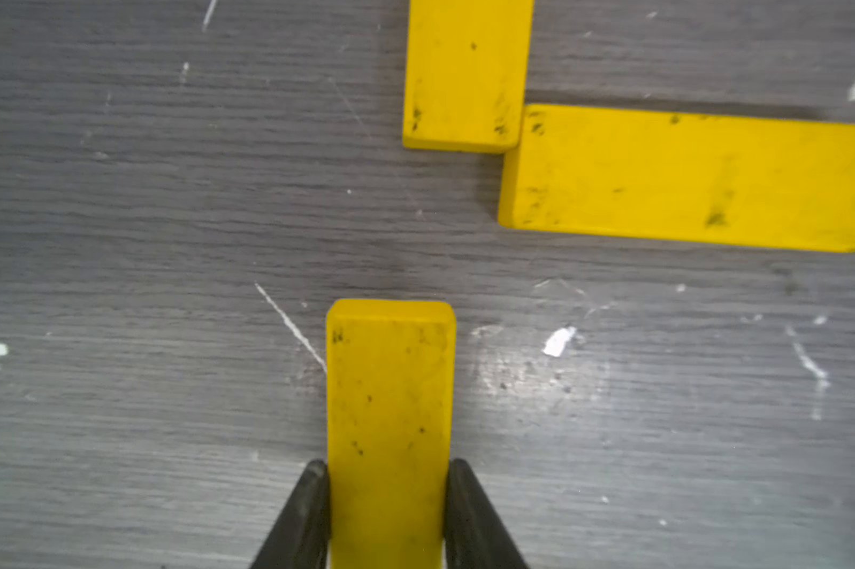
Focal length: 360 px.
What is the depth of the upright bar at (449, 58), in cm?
8.4
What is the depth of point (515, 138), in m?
0.088
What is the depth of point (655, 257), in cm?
10.5
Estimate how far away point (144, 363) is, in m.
0.117
